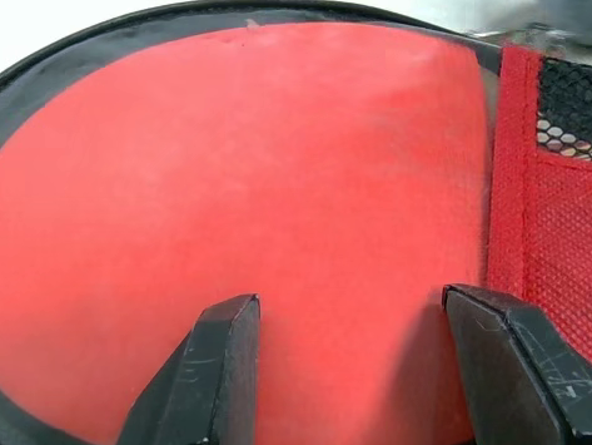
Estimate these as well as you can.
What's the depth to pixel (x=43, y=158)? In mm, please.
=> 148
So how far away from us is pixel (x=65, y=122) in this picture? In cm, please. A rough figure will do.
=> 16
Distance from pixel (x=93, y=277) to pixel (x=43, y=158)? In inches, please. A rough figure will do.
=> 2
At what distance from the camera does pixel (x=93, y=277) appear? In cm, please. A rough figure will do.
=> 12
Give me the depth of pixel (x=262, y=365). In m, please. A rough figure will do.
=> 0.11
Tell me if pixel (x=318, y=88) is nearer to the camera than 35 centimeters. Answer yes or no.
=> yes
